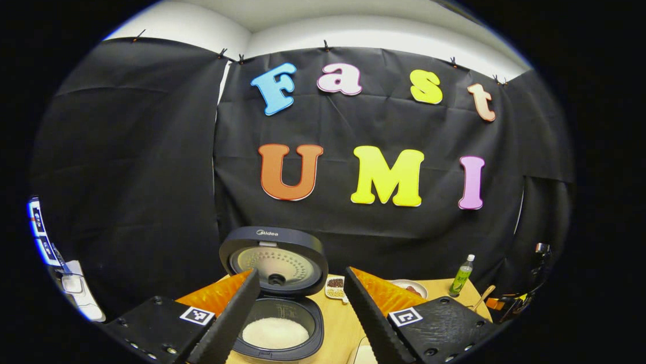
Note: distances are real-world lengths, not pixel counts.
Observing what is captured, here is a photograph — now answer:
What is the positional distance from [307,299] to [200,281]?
0.776 m

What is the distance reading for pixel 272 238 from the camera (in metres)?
0.271

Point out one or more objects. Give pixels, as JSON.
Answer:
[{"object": "cream dish", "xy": [364, 361]}, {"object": "rice cooker", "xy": [278, 341]}]

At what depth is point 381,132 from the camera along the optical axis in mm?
799

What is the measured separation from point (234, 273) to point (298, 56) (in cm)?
115.6

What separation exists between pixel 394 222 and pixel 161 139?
1.156 m

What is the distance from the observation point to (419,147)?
77.4 cm

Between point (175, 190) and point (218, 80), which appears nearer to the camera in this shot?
point (175, 190)

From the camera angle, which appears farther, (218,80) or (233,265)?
(218,80)

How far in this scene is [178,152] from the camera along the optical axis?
0.650m

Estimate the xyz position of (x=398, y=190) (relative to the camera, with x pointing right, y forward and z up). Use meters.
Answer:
(0.346, 0.793, -0.042)

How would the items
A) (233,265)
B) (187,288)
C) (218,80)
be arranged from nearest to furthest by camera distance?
(233,265), (187,288), (218,80)

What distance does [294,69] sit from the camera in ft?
2.688

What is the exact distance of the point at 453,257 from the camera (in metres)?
0.739

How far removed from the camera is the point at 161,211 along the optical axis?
0.577m

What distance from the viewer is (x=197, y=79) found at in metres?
0.655

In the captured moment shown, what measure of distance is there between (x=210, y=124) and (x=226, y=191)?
0.427 metres

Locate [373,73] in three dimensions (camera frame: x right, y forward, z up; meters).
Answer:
(0.267, 0.764, 0.633)
